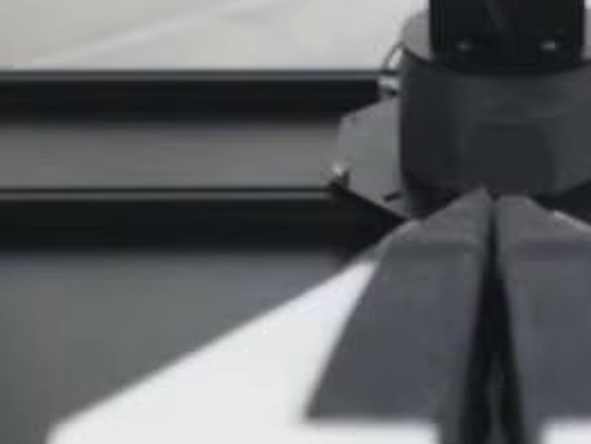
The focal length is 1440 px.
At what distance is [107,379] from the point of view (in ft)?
2.22

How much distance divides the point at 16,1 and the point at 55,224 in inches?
9.46

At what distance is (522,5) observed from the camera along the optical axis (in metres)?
0.69

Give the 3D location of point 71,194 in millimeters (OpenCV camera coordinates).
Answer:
(-121, -15, 811)

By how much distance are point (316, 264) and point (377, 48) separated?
324 mm

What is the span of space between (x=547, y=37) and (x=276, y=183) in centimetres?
18.2

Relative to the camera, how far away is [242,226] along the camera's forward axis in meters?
0.79

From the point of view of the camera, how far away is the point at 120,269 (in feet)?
2.51

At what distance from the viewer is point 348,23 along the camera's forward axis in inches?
40.35

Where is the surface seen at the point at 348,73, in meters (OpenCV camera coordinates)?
(0.034, -0.097, 0.938)

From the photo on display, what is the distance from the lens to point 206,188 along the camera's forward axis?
80.7 cm

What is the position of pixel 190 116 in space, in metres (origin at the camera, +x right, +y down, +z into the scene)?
(-0.065, -0.067, 0.927)

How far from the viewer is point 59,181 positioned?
0.86 meters

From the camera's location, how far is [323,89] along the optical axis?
92.6 cm

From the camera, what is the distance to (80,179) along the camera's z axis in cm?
86.1

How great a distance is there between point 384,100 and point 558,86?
20.1cm

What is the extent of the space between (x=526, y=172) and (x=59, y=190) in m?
0.26

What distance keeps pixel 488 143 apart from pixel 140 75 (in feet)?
0.99
